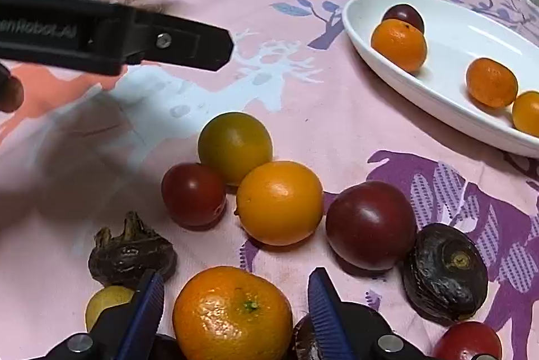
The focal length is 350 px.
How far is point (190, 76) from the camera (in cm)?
25.5
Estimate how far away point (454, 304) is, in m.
0.114
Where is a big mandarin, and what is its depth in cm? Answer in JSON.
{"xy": [397, 40], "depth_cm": 21.8}
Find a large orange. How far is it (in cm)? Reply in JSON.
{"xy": [233, 321], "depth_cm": 10.6}
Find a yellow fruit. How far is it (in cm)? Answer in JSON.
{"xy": [233, 143], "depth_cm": 16.5}
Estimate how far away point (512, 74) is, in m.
0.185
